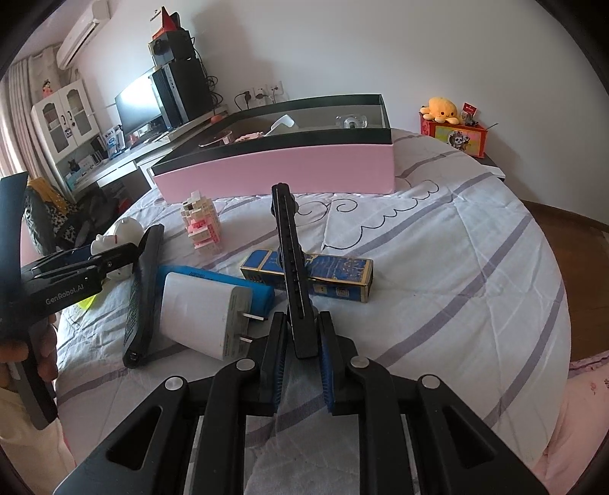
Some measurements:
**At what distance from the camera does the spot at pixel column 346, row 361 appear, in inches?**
about 3.1 inches

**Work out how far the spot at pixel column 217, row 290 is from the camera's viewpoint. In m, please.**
about 0.112 meters

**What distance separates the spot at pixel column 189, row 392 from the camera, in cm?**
about 6.4 centimeters

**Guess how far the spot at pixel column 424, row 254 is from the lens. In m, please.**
about 0.133 meters

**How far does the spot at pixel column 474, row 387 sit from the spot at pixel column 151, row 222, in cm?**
about 33.5 centimeters

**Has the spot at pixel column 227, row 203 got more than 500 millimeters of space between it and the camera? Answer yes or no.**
no

